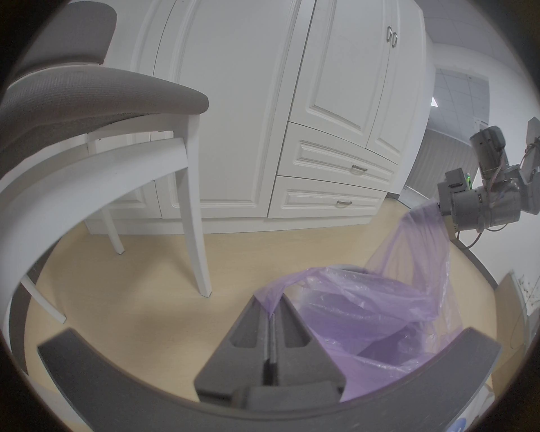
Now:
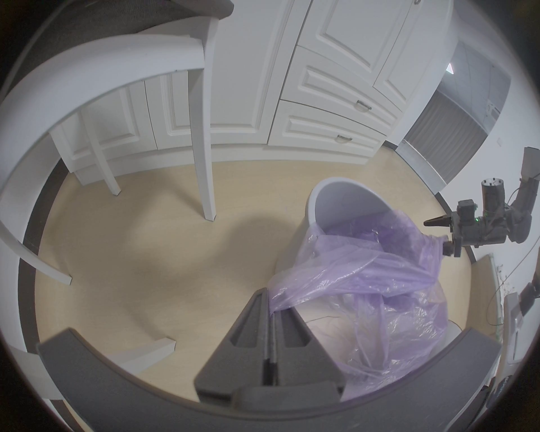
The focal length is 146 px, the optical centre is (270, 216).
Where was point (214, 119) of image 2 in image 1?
[215, 195]
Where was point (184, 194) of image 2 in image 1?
[183, 266]
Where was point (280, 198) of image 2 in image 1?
[280, 274]
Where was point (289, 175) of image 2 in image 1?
[290, 246]
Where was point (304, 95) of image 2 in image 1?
[300, 169]
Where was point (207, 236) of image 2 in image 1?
[201, 313]
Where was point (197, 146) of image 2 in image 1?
[188, 235]
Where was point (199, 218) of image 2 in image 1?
[195, 293]
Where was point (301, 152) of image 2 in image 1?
[302, 222]
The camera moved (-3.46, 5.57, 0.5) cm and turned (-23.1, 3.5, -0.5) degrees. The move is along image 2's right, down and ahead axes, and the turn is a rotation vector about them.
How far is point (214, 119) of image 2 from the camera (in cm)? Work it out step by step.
Match in image 1: (215, 195)
Lens distortion: too large to triangulate
Estimated depth ≈ 39.1 cm
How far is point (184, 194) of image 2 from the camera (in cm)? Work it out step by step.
Match in image 1: (183, 266)
Lens distortion: too large to triangulate
Estimated depth ≈ 42.4 cm
